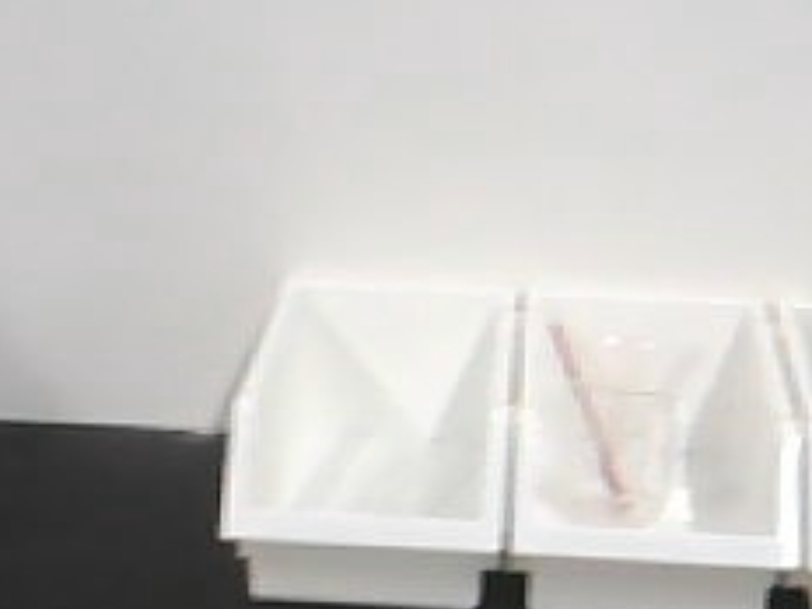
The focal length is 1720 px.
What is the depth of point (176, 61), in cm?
109.9
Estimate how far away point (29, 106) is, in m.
1.12
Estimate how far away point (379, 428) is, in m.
1.16
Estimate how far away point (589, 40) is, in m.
1.06
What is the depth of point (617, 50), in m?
1.06
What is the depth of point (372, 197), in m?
1.12
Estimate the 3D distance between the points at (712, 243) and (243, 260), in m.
0.31
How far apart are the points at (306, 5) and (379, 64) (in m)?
0.06
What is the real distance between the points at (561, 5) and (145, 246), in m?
0.32
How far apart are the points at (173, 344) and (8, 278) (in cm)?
12.0
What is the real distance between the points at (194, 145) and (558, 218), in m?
0.24
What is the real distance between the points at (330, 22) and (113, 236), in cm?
20.7
